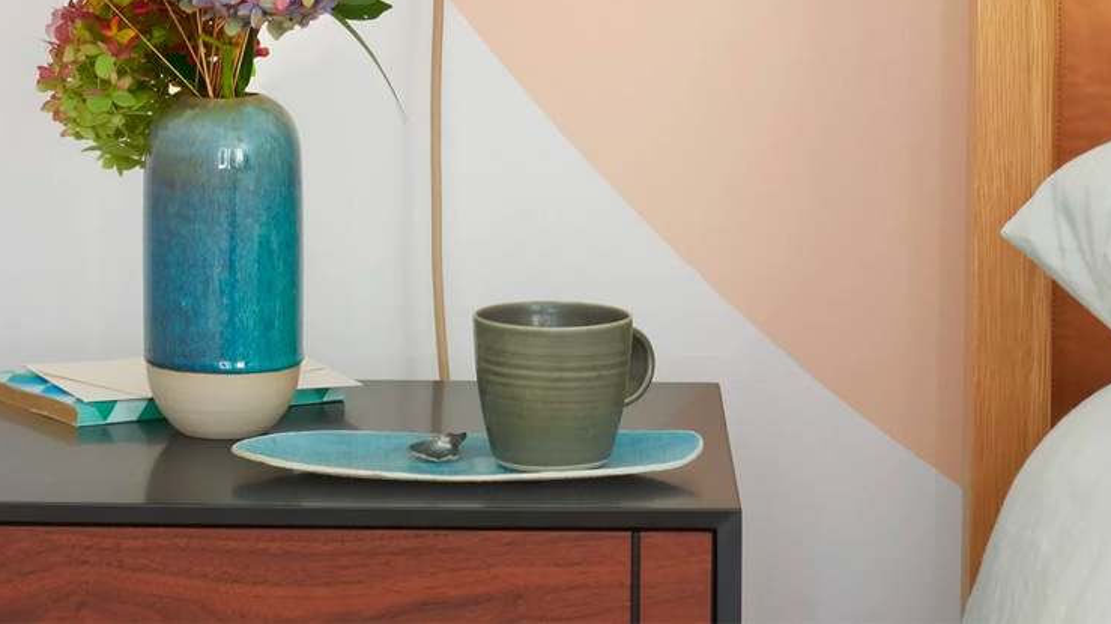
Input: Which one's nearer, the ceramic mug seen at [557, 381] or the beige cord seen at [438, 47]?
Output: the ceramic mug
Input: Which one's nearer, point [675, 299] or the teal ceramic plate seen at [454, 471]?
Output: the teal ceramic plate seen at [454, 471]
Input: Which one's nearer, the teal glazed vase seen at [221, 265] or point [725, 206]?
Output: the teal glazed vase seen at [221, 265]
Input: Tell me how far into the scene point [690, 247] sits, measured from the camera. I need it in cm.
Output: 172.4 centimetres
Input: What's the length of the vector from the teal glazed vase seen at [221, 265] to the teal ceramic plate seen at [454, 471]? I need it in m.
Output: 0.169 metres
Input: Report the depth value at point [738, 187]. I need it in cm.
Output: 171.9 centimetres
